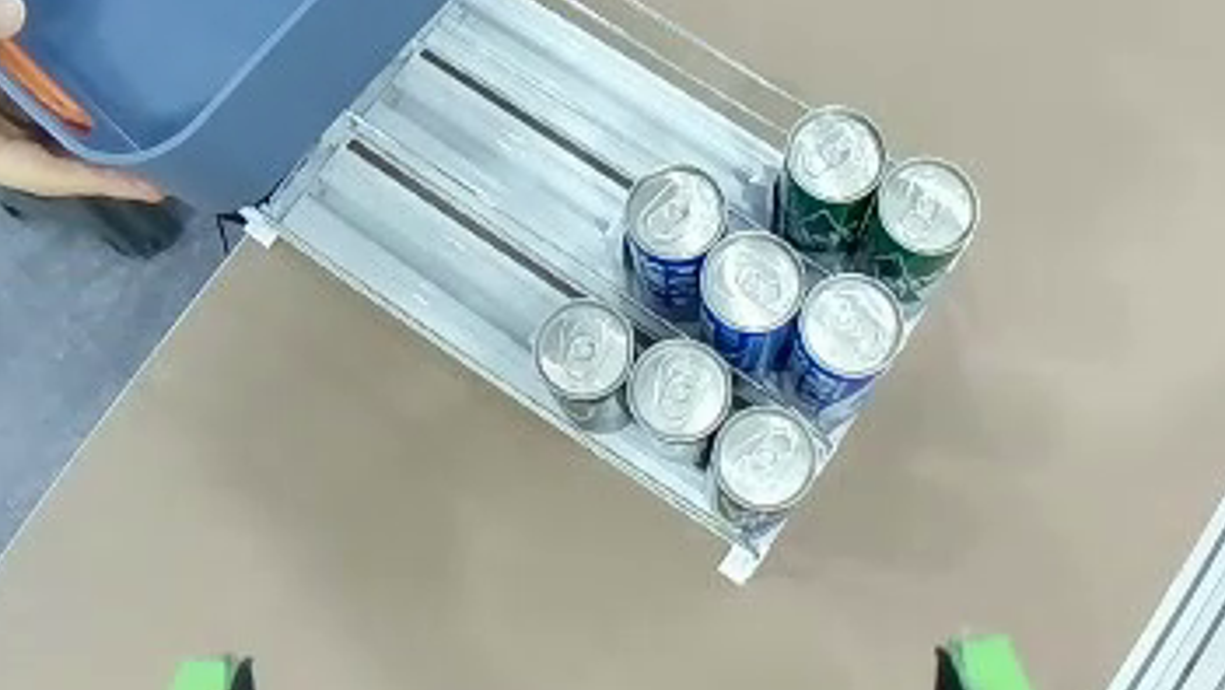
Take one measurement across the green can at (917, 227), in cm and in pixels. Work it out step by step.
True size ≈ 4.9 cm
Opposite edges: (877, 208), (965, 251)
Size in the image = √((965 - 877)² + (251 - 208)²) = 98 px
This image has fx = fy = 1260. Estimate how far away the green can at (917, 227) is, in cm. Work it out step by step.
Distance = focal length · true size / size in the image = 1260 · 4.9 / 98 = 63.0 cm
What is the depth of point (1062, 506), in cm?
70.9
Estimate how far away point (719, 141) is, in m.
0.78
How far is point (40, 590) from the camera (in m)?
0.74
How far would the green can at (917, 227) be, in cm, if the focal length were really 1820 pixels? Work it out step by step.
Distance = focal length · true size / size in the image = 1820 · 4.9 / 98 = 91.0 cm
